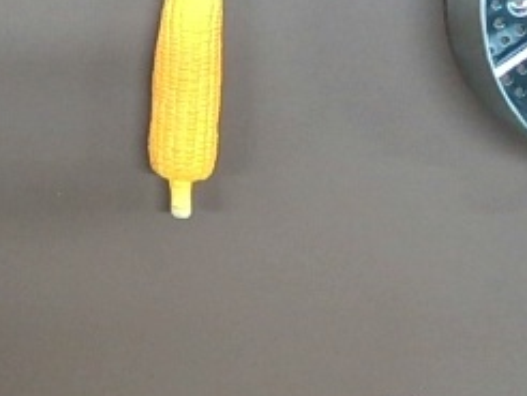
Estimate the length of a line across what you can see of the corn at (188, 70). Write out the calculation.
True size ≈ 5.0 cm
Opposite edges: (153, 68), (224, 72)
Apparent size = √((224 - 153)² + (72 - 68)²) = 71 px
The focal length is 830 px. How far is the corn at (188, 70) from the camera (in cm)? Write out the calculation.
Depth = focal length × true size / apparent size = 830 × 5.0 / 71 = 58.5 cm
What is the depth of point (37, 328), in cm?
66.2
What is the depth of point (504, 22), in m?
0.608
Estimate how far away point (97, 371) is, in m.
0.669
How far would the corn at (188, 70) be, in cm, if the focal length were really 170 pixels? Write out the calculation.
Depth = focal length × true size / apparent size = 170 × 5.0 / 71 = 12.0 cm
